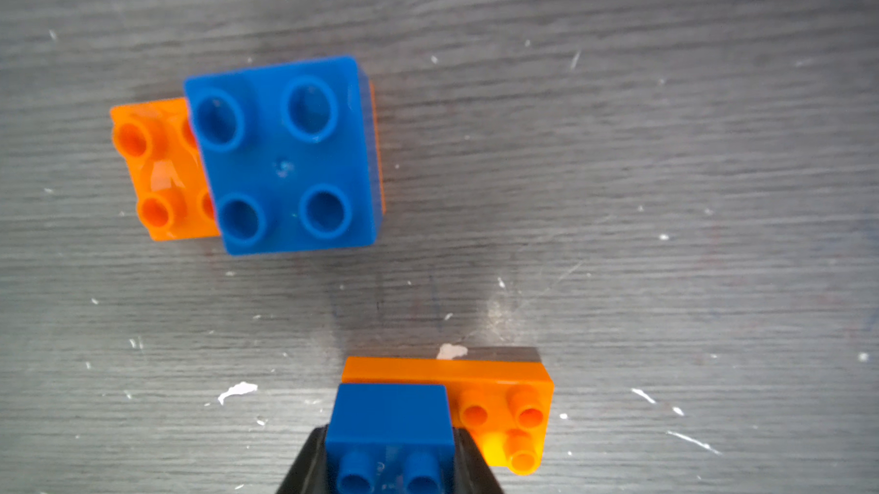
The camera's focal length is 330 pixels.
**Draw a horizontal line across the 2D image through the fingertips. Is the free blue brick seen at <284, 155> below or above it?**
Above

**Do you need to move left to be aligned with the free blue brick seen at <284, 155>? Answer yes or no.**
Yes

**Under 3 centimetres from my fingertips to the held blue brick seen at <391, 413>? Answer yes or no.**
Yes

